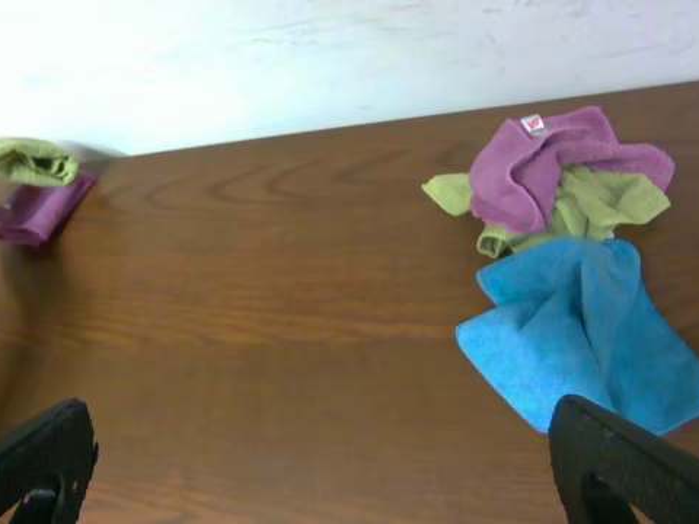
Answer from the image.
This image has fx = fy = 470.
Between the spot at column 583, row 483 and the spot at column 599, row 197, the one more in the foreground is the spot at column 583, row 483.
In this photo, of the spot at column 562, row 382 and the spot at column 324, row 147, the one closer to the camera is the spot at column 562, row 382.
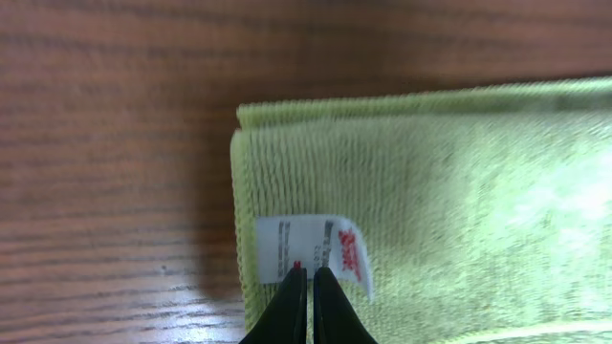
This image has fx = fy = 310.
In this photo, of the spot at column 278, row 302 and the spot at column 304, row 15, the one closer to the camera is the spot at column 278, row 302.
